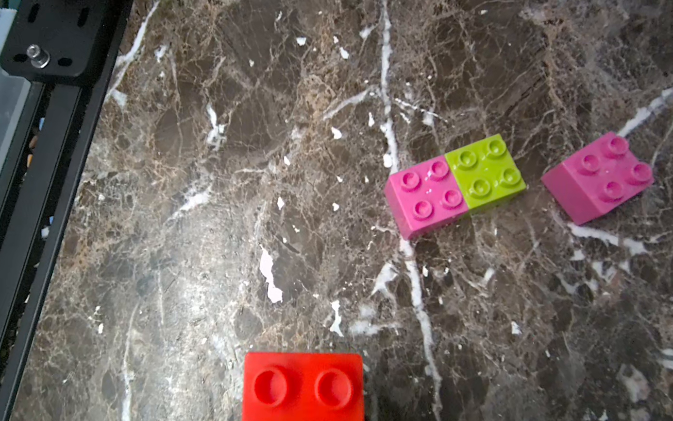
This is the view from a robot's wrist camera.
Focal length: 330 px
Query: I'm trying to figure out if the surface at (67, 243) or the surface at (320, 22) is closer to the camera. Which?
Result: the surface at (67, 243)
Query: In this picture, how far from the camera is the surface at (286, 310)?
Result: 180 mm
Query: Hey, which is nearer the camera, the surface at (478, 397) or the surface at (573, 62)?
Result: the surface at (478, 397)
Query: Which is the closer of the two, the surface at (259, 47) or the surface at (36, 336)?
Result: the surface at (36, 336)
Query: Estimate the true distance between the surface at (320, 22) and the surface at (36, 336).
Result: 263 mm
